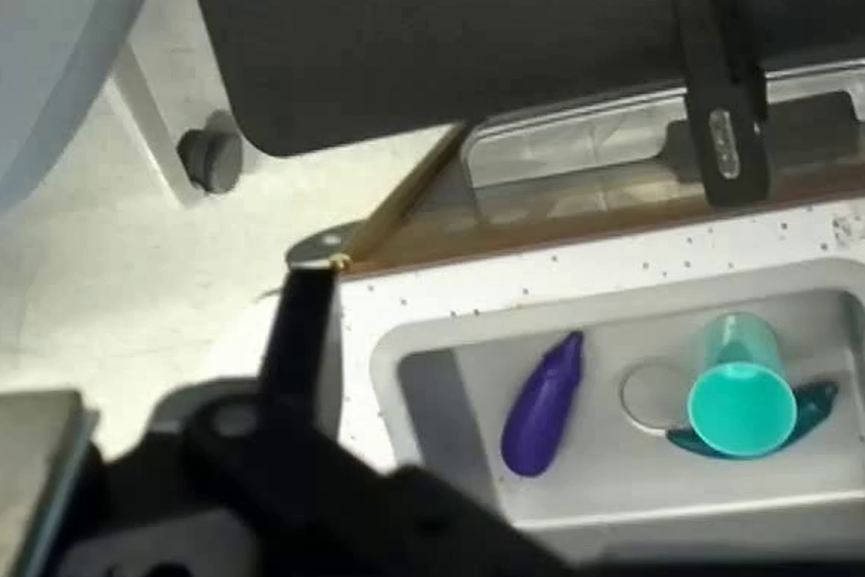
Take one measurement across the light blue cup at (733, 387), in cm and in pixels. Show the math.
Physical size ≈ 4.5 cm
Edge pixels: (688, 401), (781, 373)
Size in the image = √((781 − 688)² + (401 − 373)²) = 97 px
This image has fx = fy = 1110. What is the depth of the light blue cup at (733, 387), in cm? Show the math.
Distance from the camera = focal length × physical size / size in the image = 1110 × 4.5 / 97 = 51.5 cm
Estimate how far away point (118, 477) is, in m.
0.11
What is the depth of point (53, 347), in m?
1.23
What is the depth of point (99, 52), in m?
0.63
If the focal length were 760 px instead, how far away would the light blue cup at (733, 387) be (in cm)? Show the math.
Distance from the camera = focal length × physical size / size in the image = 760 × 4.5 / 97 = 35.3 cm
